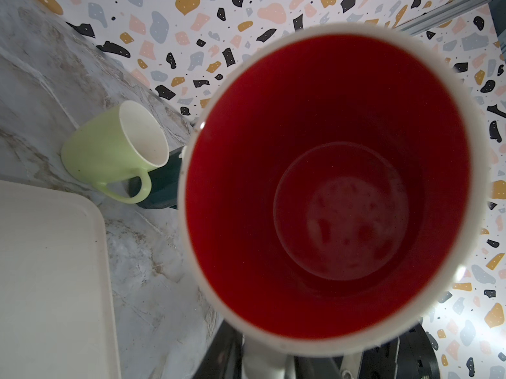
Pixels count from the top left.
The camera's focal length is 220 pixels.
[request] I'd like to know the vertical offset, gripper frame, from my fingers' line to the green mug at (117,148). Measure in m.
[reply] up: 0.02 meters
[request] I need to center on the green mug at (117,148). Shift left or right?
[reply] left
[request] Is the handle at (145,180) positioned less than 0.31 meters from the arm's fingertips? (yes/no)
[reply] yes
[request] How far must the end effector move forward until its tips are level with the green mug at (117,148), in m?
[reply] approximately 0.18 meters
